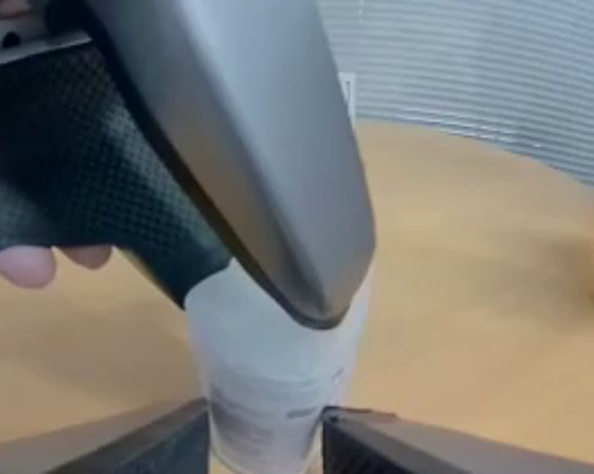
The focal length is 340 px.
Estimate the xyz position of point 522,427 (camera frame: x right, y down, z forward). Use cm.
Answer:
(11.4, 9.4, 14.3)

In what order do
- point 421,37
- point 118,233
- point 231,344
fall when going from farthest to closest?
point 421,37 → point 118,233 → point 231,344

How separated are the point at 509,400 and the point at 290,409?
14.0 centimetres

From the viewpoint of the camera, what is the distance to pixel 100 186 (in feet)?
0.34

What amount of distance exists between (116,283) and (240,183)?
0.660ft

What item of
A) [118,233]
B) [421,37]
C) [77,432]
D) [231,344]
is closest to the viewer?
[77,432]

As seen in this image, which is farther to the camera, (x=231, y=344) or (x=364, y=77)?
(x=364, y=77)

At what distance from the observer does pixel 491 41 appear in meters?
0.75

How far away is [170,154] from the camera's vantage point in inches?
2.66

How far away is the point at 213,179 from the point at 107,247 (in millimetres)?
68

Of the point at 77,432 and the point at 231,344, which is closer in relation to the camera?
the point at 77,432

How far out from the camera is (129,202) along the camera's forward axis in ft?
0.35

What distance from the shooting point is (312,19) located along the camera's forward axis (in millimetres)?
63

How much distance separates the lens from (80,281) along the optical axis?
219mm

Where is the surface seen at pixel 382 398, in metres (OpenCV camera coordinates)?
(0.044, 0.080, 0.160)

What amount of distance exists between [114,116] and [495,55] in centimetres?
97.2

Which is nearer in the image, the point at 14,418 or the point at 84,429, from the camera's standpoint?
the point at 84,429

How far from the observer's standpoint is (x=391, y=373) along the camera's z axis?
6.86 inches

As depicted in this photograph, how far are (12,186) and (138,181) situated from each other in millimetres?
43

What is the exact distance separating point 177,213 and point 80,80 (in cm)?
5.7

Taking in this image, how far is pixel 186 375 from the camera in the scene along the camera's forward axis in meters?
0.16

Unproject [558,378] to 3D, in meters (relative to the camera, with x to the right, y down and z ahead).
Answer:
(0.156, 0.082, 0.169)

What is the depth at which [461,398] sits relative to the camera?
0.16 m
